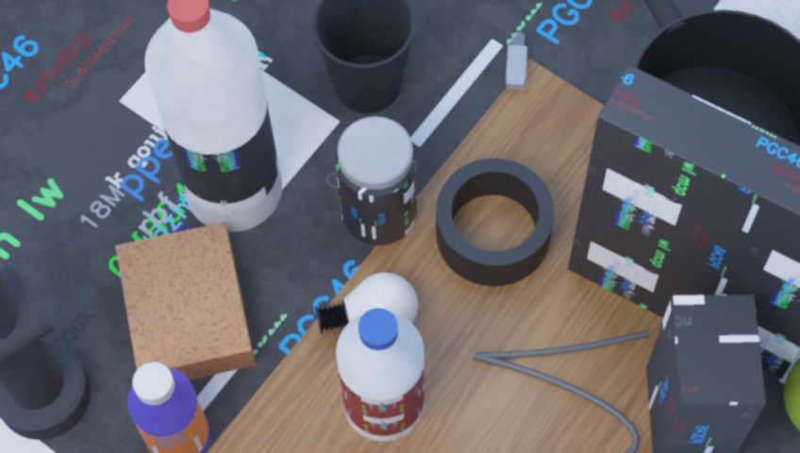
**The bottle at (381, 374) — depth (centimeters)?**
~126 centimeters

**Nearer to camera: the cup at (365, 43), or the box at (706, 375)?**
the box

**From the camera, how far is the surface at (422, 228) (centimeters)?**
~146 centimeters

